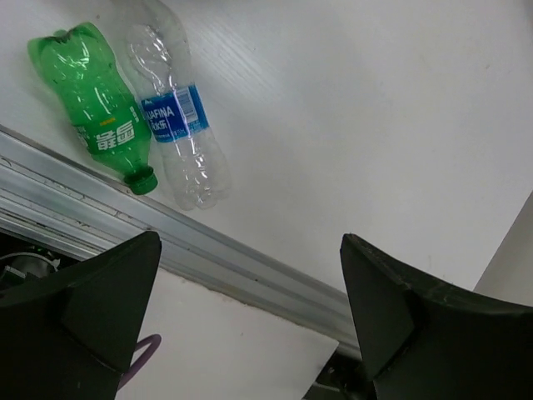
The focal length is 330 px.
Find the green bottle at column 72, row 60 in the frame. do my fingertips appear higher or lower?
Lower
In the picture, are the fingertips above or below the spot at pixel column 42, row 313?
Above
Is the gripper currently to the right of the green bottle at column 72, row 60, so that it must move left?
Yes
